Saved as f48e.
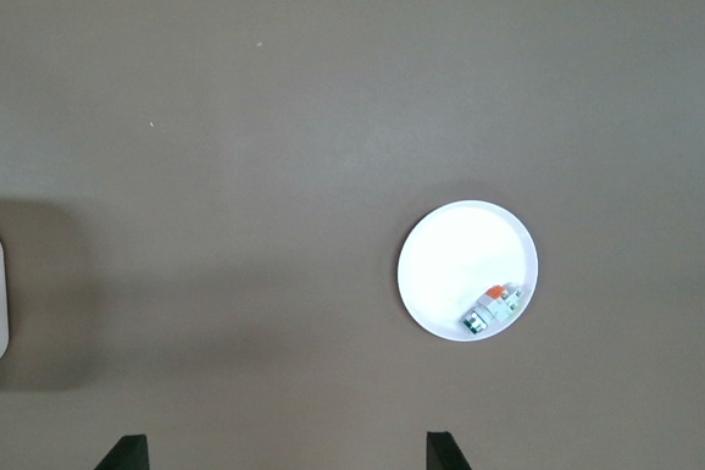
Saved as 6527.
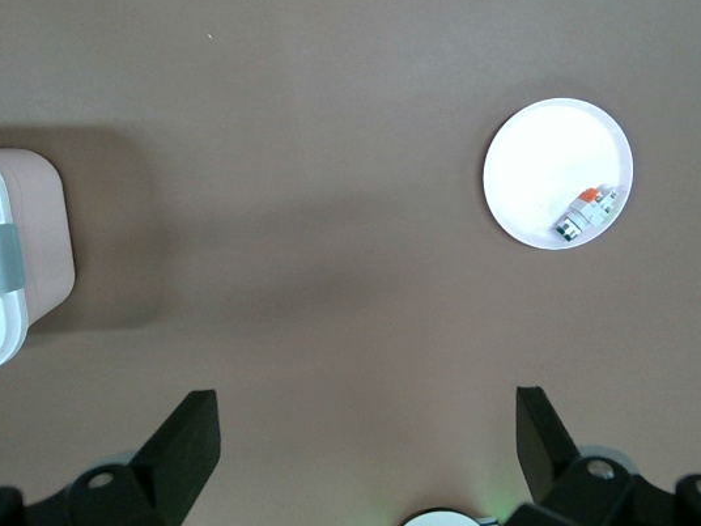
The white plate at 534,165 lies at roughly 62.3 cm from the camera.
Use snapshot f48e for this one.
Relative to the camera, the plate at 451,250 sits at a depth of 62.0 cm.
